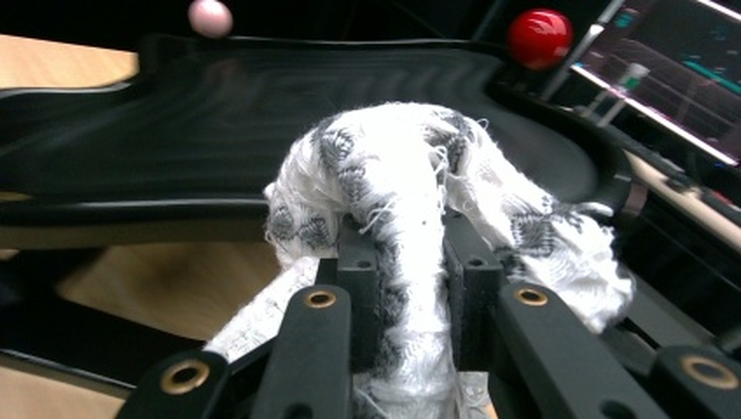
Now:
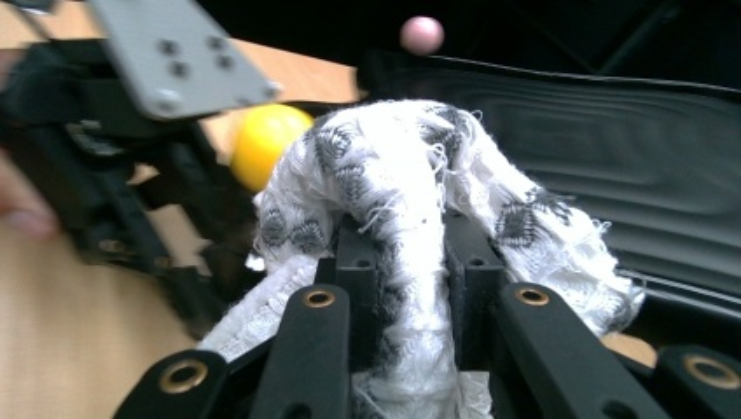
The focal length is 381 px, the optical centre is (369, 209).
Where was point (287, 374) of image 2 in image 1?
on the gripper
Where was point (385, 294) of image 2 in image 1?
moved
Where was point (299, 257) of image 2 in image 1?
moved
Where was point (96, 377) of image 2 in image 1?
out of view
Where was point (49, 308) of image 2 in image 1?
out of view
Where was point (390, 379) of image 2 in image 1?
moved
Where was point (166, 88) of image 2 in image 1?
out of view
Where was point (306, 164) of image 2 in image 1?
moved
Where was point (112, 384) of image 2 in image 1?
out of view
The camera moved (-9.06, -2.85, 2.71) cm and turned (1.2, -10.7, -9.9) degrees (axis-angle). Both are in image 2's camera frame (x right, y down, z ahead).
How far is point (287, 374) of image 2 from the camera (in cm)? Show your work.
Match in image 1: it moves with the camera, so can't triangulate
Estimated depth ≈ 5.2 cm
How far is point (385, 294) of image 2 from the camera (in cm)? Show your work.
Match in image 1: it moved, so can't triangulate
Estimated depth ≈ 8.0 cm
